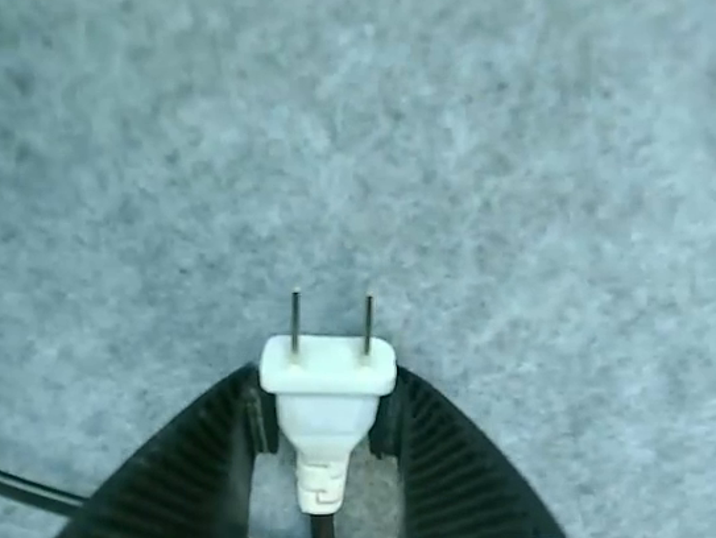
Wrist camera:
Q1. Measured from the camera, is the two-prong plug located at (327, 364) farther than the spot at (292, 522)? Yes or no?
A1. no

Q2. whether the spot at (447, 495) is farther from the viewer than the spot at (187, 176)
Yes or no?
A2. no

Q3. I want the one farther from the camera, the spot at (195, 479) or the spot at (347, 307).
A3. That would be the spot at (347, 307).

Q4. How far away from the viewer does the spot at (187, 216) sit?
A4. It's about 121 mm away.

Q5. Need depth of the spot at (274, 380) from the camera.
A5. Its depth is about 109 mm.

